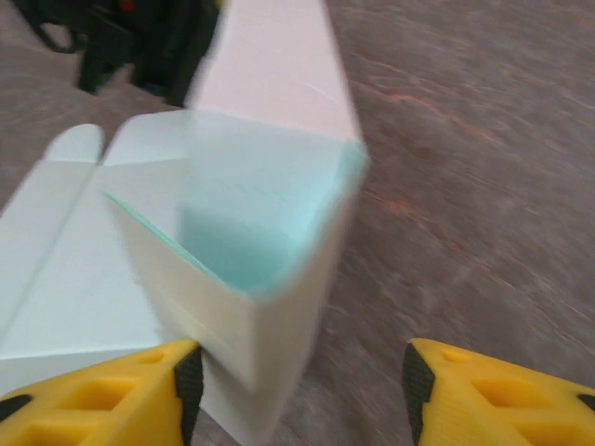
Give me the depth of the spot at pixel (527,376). 7.0 centimetres
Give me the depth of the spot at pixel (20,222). 23.4 centimetres
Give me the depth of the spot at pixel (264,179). 8.2 centimetres
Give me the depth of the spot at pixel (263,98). 9.5 centimetres
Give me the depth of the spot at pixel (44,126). 30.0 centimetres
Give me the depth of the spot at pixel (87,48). 16.1 centimetres
